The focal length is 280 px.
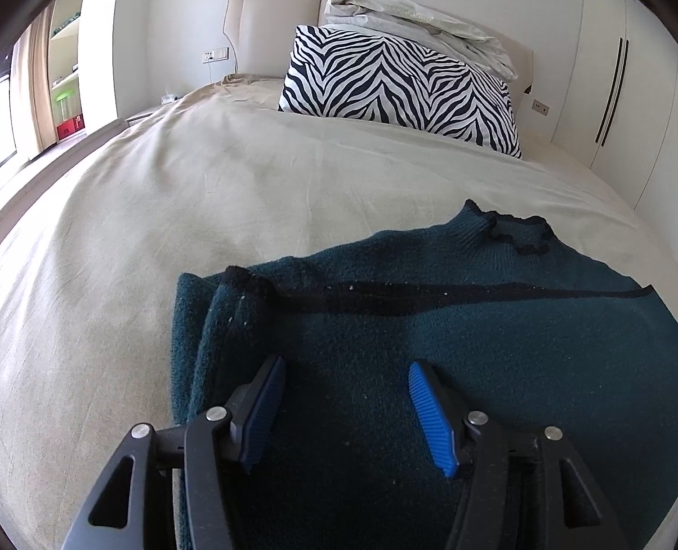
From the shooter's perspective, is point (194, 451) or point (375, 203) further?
point (375, 203)

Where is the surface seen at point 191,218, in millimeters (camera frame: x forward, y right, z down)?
(191, -115, -46)

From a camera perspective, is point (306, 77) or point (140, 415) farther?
point (306, 77)

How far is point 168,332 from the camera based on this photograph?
11.8 cm

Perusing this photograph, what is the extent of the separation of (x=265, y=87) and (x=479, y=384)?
1.188m

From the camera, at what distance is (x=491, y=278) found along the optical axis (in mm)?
166

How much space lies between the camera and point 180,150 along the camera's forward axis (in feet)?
0.998

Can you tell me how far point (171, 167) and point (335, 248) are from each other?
247 millimetres

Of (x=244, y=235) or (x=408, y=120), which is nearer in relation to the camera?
(x=244, y=235)

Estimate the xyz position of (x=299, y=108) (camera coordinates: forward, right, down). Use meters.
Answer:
(0.525, -0.088, -0.370)

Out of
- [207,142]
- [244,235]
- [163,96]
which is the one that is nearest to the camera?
[244,235]

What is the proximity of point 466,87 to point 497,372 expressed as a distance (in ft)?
2.271

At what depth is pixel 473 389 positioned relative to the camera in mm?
101

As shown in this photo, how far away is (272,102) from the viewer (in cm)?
60.7

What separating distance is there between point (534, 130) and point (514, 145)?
1697mm

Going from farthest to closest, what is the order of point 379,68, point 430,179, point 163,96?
point 163,96 > point 379,68 > point 430,179

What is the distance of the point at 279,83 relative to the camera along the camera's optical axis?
98.7cm

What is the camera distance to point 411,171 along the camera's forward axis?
294mm

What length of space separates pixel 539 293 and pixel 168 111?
33.90 inches

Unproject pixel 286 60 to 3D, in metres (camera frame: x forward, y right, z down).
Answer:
(1.131, -0.287, -1.160)

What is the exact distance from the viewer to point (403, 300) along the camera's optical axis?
0.136 meters

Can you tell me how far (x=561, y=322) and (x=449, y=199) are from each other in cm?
16.5

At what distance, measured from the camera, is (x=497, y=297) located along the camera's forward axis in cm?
14.4
